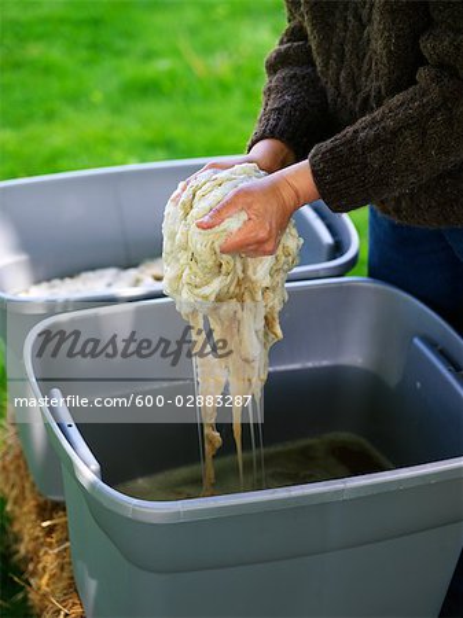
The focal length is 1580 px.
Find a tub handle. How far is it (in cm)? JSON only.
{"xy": [72, 431], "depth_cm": 188.0}
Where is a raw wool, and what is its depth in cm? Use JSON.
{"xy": [226, 295], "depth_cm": 192.3}
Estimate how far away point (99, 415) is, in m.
2.185
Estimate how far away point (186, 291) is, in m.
1.913
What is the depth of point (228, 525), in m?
1.782
